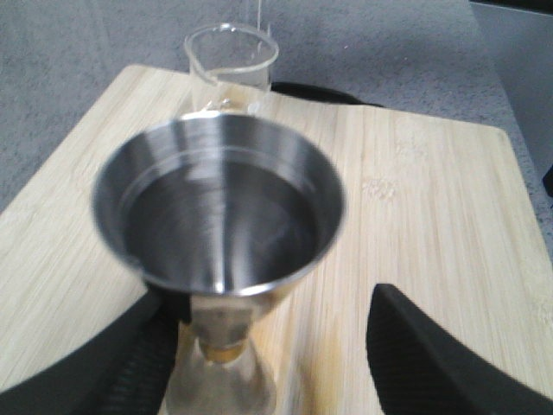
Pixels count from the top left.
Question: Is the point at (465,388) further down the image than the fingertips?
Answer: Yes.

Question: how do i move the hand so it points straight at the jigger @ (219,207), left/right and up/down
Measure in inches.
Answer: Approximately 0.5 in left and 1.2 in up.

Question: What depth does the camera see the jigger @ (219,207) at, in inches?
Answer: That's 4.2 in.

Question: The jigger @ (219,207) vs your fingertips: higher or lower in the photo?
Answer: The jigger @ (219,207) is higher in the photo.

